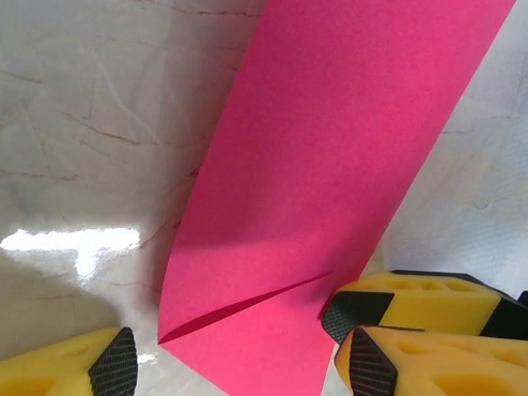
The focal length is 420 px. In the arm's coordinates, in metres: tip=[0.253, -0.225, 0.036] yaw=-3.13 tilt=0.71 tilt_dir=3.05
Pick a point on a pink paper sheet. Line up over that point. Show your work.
Pink paper sheet: at (381, 23)
Where the gripper would land: (195, 305)
Offset right in the image ≈ 0.056 m
Offset up in the image ≈ 0.061 m
Image right, in the arm's axes = (cos(yaw), sin(yaw)) = (cos(-3.13), sin(-3.13)) = (-1.000, -0.012)
Image up, in the arm's axes = (-sin(yaw), cos(yaw)) = (0.012, -1.000)
Move = offset right * image right + offset up * image up = 0.056 * (-1.000, -0.012) + 0.061 * (0.012, -1.000) = (-0.055, -0.062) m
Goal = tip + move = (0.253, -0.225) + (-0.055, -0.062) = (0.198, -0.287) m
Distance to move = sqrt((-0.055)^2 + (-0.062)^2) = 0.083 m
Already lined up (within 0.02 m)? 0.083 >= 0.02, so no
